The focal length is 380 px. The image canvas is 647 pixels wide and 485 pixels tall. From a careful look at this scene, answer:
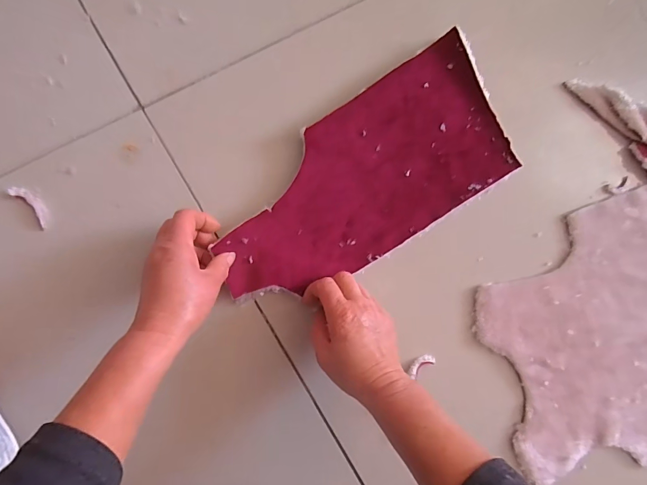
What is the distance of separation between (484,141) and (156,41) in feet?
1.193

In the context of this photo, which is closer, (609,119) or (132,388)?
(132,388)

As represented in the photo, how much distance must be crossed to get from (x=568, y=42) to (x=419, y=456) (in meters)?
0.477

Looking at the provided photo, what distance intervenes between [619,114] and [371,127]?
29.4cm

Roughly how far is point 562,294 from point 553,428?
155 mm

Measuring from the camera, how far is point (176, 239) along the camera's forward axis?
0.321 metres

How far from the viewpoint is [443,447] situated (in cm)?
27.8

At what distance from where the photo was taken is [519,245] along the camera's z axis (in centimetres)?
44.3

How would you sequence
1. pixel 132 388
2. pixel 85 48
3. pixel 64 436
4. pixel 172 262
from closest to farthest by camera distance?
pixel 64 436 < pixel 132 388 < pixel 172 262 < pixel 85 48

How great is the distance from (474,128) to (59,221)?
17.48 inches

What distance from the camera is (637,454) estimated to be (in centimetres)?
45.4

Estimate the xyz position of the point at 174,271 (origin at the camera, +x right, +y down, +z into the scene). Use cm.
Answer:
(-12.1, 2.4, 30.5)

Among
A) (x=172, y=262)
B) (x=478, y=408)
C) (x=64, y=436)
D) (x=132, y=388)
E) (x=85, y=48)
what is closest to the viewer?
(x=64, y=436)

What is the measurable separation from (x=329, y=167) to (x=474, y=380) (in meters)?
0.295

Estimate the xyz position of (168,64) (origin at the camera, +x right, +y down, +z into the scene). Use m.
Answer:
(-0.158, -0.182, 0.385)

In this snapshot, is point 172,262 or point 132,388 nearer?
point 132,388

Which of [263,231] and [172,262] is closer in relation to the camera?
[172,262]

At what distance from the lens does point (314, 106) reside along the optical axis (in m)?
0.398

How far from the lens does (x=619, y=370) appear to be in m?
0.450

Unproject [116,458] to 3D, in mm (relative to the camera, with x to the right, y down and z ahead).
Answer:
(-133, 139, 242)

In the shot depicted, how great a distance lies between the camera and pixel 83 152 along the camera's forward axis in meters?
0.377

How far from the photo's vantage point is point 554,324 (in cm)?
43.9

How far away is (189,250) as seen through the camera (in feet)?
1.062
